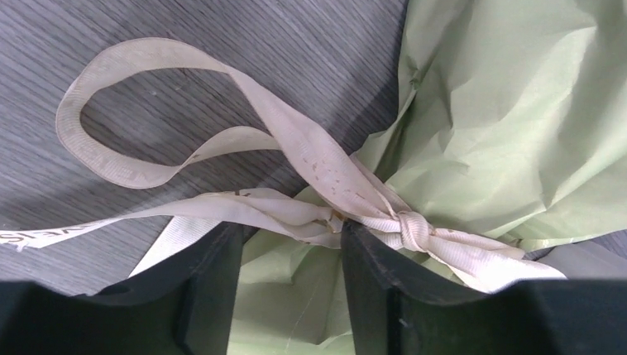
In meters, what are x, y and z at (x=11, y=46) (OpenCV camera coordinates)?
(-0.107, -0.046, 0.121)

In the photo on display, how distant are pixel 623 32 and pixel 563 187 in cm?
5.0

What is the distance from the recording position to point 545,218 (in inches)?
5.57

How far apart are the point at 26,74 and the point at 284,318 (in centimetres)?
14.2

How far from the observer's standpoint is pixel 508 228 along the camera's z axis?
0.469 feet

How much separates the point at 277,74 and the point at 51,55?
0.084 metres

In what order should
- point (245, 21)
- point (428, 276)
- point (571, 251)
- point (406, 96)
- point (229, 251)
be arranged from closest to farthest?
point (428, 276) < point (229, 251) < point (245, 21) < point (406, 96) < point (571, 251)

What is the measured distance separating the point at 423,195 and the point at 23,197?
0.162 meters

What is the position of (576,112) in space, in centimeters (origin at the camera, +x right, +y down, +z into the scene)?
(8.7, -2.1, 12.2)

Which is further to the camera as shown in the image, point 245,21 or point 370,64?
point 370,64

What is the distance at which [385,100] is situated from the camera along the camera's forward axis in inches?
6.80

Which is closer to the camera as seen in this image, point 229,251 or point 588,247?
point 229,251

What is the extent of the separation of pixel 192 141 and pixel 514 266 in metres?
0.140

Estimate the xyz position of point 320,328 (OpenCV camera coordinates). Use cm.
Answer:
(0.3, 6.8, 16.0)

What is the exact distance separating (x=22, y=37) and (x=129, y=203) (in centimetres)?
7.2

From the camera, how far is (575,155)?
0.124 meters

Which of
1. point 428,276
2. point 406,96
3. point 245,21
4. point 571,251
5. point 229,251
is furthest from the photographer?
point 571,251

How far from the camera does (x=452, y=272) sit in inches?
5.64

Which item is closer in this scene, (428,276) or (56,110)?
(428,276)

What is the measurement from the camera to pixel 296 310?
0.163 meters

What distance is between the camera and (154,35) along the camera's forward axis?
0.133 m

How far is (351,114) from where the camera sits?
170 millimetres

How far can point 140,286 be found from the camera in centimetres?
7.5
